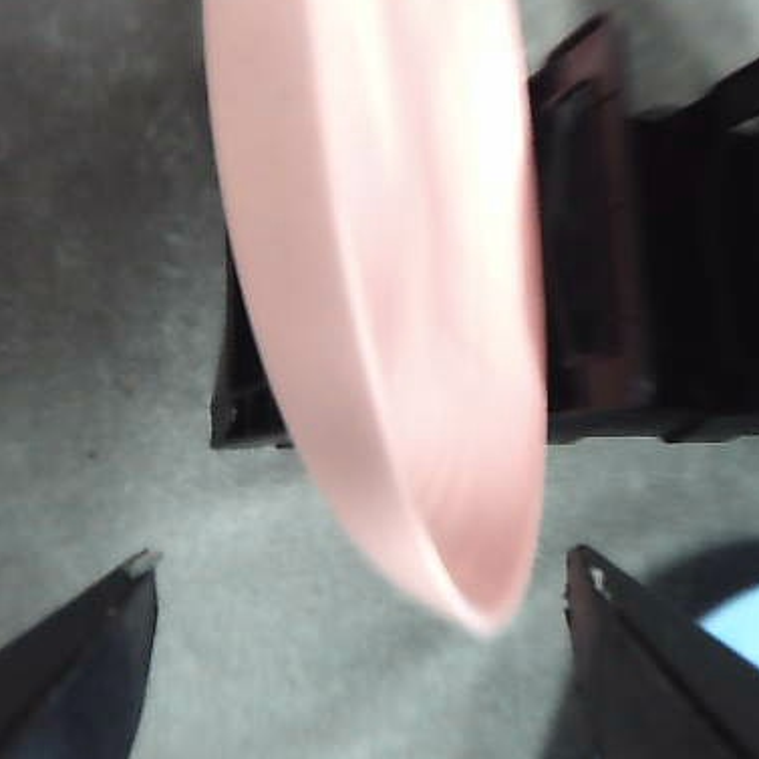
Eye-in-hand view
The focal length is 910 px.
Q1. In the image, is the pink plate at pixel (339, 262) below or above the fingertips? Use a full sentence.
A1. In the image, the pink plate at pixel (339, 262) is above the fingertips.

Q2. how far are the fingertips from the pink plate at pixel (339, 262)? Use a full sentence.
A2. The gap between the jaw tips and the pink plate at pixel (339, 262) is about 43 millimeters.

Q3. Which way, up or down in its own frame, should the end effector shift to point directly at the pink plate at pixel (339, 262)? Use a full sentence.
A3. To aim directly at the pink plate at pixel (339, 262), the end effector must shift, in its own frame, up.

